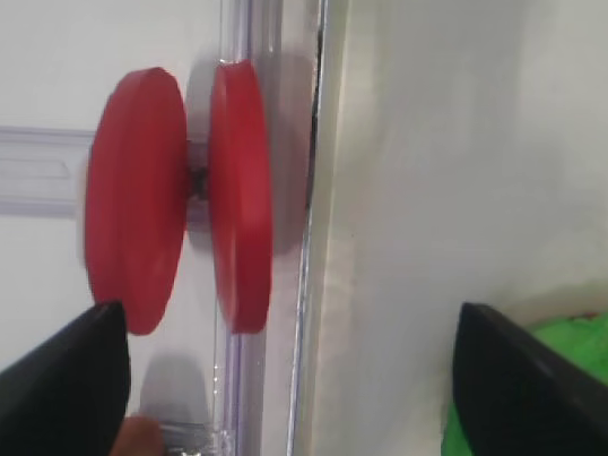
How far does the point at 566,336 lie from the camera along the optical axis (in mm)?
208

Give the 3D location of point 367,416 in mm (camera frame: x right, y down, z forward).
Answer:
(27, 81, 246)

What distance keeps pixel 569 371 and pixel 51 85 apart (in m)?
0.192

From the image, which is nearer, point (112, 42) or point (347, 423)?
point (112, 42)

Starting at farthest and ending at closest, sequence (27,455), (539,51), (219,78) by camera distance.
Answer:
(539,51) > (219,78) > (27,455)

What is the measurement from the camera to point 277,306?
9.02 inches

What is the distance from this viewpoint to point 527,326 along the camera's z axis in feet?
0.756

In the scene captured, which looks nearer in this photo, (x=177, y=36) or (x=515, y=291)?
(x=177, y=36)

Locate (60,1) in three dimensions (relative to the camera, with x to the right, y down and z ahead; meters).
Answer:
(-0.088, -0.082, 0.194)

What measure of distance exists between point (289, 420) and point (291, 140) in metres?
0.122

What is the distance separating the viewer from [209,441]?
250 mm

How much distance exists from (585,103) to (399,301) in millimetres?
101

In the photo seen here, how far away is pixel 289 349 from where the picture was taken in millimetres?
235

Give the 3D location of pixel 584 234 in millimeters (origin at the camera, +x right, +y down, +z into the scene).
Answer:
(107, 2, 218)

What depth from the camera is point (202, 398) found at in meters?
0.247

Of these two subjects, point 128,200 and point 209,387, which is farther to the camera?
point 209,387

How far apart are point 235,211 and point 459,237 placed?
0.377ft

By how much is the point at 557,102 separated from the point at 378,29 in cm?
7.0

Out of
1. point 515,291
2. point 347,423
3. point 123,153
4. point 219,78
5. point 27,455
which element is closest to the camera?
point 27,455

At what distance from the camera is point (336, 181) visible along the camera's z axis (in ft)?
0.701

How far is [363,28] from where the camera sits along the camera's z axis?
0.644 feet

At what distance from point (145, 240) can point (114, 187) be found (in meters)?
0.025

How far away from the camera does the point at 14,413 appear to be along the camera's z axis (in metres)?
0.076
